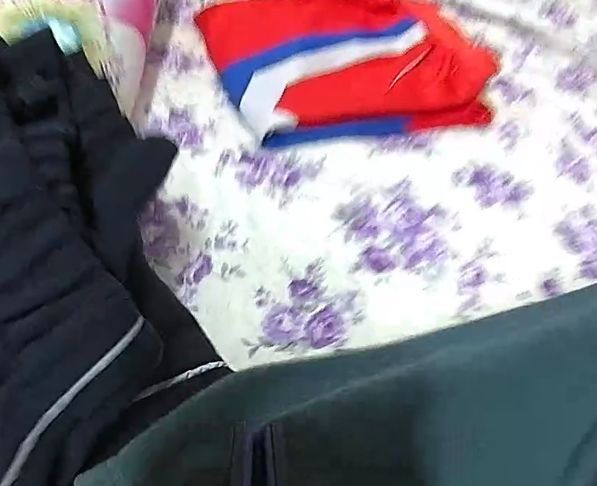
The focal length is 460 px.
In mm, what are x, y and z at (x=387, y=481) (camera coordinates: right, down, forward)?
(31, 78, 135)

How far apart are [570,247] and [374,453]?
234 millimetres

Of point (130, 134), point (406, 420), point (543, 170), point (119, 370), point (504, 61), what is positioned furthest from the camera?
point (504, 61)

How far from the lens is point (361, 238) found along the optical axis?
26.0 cm

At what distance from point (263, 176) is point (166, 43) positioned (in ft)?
0.622

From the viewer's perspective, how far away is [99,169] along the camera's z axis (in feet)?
0.504

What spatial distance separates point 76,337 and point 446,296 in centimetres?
19.5

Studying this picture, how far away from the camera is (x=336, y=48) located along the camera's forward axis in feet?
1.160

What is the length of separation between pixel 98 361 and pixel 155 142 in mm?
95

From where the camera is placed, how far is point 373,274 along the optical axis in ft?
0.806

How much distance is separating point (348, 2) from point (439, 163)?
0.632 ft

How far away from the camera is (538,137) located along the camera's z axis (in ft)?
1.165

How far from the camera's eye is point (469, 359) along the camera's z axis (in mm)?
157

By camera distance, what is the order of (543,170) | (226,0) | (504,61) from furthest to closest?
1. (504,61)
2. (226,0)
3. (543,170)

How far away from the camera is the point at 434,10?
0.390m

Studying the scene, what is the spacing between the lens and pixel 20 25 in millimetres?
181

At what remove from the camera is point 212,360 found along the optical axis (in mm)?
173

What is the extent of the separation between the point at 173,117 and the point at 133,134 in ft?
0.436

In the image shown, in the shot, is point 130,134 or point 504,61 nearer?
point 130,134

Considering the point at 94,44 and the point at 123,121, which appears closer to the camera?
the point at 123,121

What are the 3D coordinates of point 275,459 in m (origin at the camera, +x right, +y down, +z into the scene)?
(-0.004, 0.047, 0.090)

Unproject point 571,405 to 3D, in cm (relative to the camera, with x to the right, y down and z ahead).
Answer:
(12.7, 6.7, 17.1)

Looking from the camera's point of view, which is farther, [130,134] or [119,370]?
[130,134]
